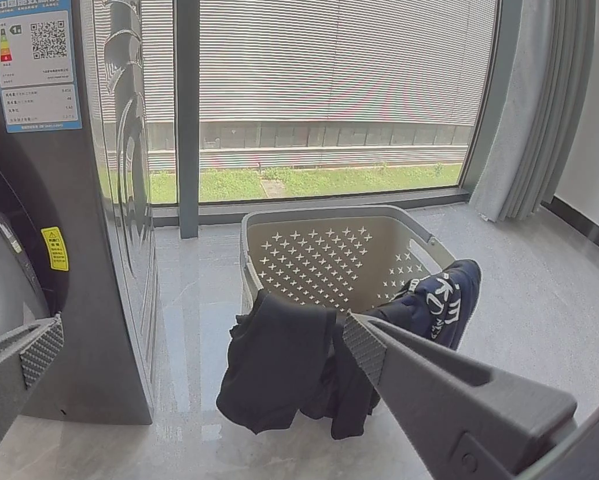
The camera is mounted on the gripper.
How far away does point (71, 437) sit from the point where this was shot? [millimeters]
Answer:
about 447 millimeters
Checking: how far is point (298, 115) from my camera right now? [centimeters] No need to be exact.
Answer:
about 109 centimeters
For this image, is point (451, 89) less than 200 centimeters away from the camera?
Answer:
yes
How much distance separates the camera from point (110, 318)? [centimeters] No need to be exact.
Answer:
about 30 centimeters
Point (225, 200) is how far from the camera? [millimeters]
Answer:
about 1187 millimeters
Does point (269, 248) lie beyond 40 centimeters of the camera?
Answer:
yes
